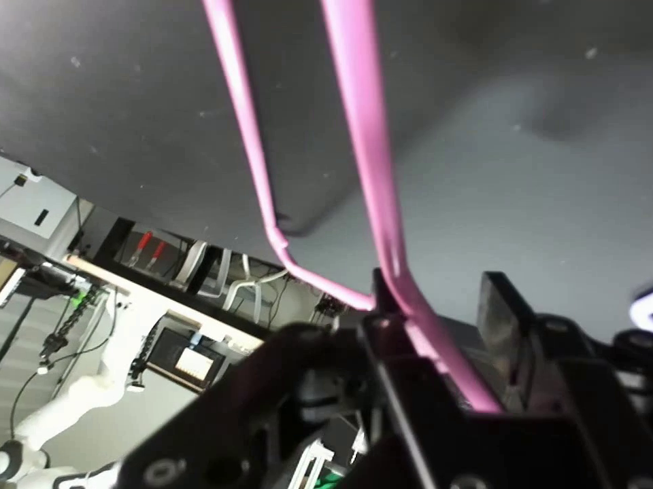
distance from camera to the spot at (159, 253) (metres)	2.14
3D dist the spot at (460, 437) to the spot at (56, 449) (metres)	5.13
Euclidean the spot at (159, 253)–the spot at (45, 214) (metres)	0.60
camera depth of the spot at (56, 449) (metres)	4.33
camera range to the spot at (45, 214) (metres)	2.29
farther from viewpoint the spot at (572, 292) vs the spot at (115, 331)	spot at (115, 331)
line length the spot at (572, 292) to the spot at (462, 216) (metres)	0.07
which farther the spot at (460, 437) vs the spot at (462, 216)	spot at (462, 216)
